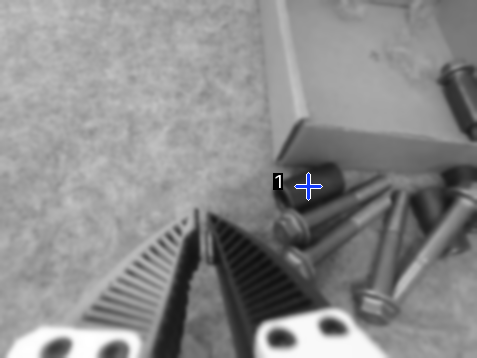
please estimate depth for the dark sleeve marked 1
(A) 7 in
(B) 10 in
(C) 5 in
A
